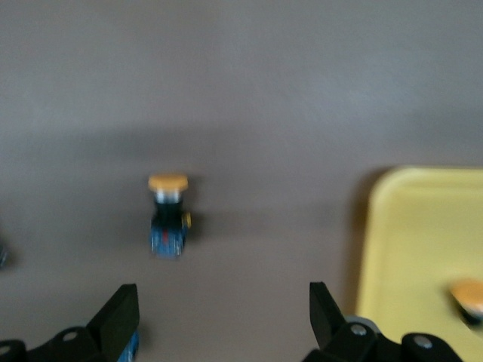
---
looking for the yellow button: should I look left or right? right
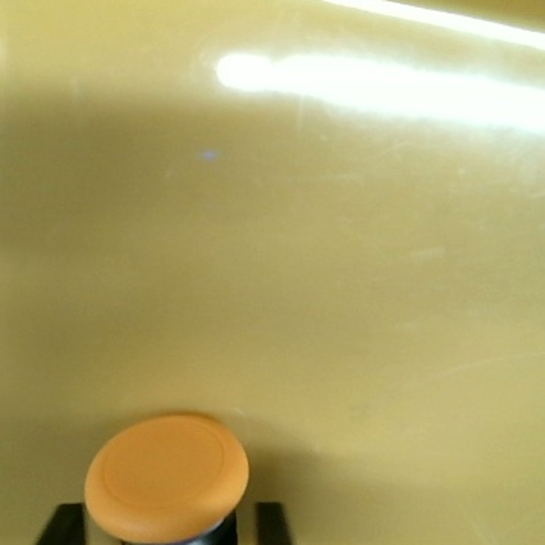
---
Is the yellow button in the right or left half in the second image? left
